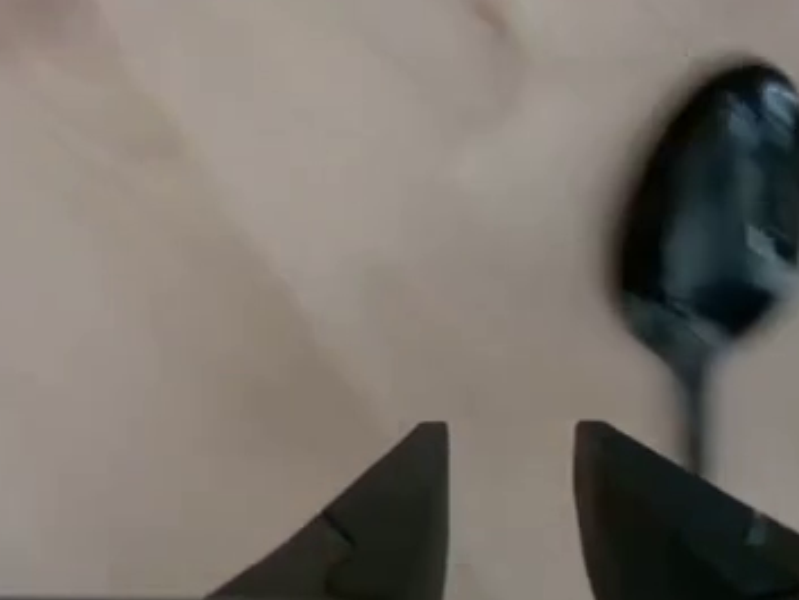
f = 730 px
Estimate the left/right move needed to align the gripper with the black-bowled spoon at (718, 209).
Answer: right by 46 mm
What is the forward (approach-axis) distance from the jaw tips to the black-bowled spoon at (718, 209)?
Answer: 50 mm
